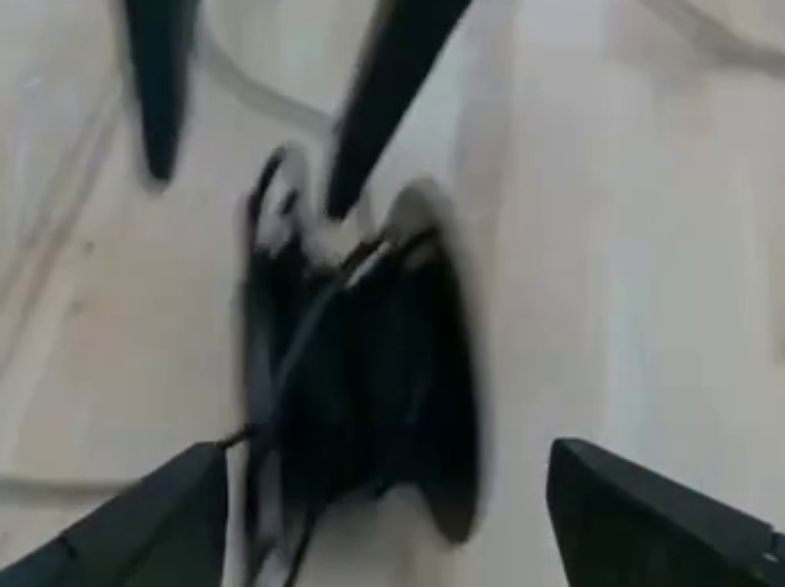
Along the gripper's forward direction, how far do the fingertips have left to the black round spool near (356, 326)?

Around 2.7 centimeters.

